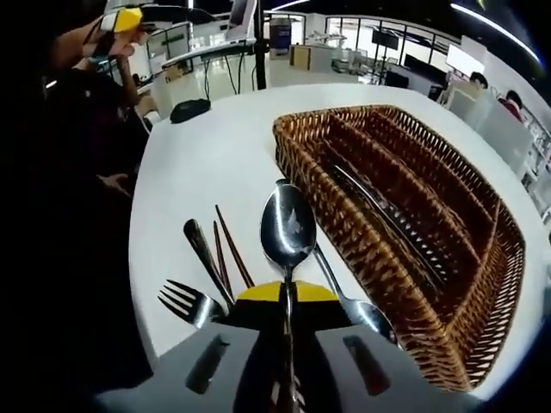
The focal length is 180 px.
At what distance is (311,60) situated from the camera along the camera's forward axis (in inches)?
141.38

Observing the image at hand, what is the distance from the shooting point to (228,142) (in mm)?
256

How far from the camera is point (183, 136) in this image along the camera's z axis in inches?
10.98

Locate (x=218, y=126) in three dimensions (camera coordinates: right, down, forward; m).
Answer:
(-0.120, -0.131, 0.292)

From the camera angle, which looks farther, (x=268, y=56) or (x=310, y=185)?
(x=268, y=56)

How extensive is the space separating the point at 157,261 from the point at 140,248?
0.034 meters

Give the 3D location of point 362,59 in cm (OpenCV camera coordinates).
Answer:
(224.6, -405.7, 372.2)

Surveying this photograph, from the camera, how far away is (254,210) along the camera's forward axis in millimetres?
176

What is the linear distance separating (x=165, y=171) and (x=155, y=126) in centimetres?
23.7

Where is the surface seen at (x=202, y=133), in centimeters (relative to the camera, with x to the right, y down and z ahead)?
(-14.4, -11.5, 27.9)

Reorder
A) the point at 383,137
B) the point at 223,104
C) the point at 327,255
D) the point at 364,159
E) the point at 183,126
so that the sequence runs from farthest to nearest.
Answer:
the point at 223,104
the point at 183,126
the point at 383,137
the point at 364,159
the point at 327,255

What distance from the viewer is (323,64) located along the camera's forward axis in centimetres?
378.5

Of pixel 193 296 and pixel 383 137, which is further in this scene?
pixel 383 137

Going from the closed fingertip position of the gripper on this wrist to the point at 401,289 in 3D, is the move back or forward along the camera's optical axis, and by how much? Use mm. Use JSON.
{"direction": "back", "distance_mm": 41}

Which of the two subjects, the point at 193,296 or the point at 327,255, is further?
the point at 327,255

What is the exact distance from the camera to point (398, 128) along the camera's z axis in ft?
0.679

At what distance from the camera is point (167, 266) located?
13.1cm

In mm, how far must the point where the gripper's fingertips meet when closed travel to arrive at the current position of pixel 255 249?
44

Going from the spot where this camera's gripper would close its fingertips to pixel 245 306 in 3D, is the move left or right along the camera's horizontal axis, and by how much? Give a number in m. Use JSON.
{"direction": "left", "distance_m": 0.031}

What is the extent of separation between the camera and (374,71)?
3.620 m

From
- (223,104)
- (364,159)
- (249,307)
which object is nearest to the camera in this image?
(249,307)

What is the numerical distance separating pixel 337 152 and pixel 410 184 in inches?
4.23

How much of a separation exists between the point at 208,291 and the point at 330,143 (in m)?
0.226

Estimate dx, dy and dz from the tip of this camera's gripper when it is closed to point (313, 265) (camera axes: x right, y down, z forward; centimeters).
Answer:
(1.2, -0.2, 1.3)

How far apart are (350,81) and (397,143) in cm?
459.2

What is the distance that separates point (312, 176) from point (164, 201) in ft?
0.552

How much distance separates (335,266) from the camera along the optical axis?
14.0 cm
